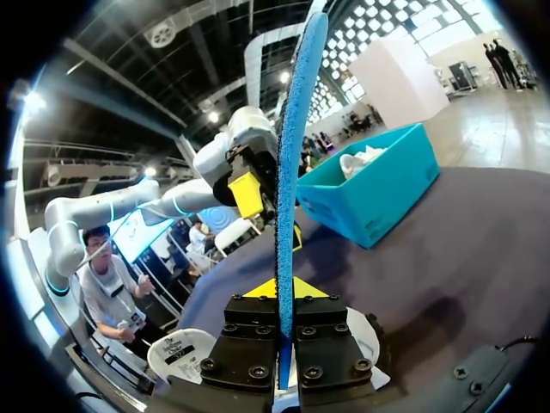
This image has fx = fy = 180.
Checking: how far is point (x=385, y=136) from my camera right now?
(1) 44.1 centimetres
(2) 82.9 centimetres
1
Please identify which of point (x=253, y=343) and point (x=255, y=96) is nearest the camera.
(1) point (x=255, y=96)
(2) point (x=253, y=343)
2
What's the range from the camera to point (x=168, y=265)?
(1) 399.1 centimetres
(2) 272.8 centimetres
2
